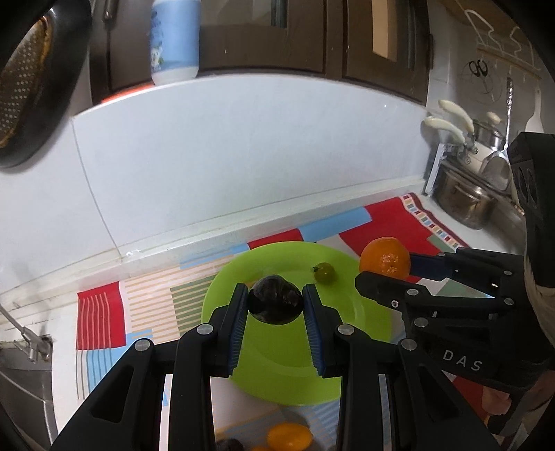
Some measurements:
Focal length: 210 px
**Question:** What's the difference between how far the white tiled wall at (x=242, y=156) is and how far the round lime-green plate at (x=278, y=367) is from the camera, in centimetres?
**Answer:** 7cm

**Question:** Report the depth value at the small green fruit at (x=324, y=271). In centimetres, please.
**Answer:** 26cm

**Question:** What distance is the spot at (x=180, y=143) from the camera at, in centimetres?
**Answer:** 21cm

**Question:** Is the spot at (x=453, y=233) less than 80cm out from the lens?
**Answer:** Yes

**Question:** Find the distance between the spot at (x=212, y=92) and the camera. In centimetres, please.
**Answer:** 19cm

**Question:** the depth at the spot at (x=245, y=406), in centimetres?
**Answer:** 16cm

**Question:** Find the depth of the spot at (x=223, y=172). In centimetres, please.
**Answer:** 25cm

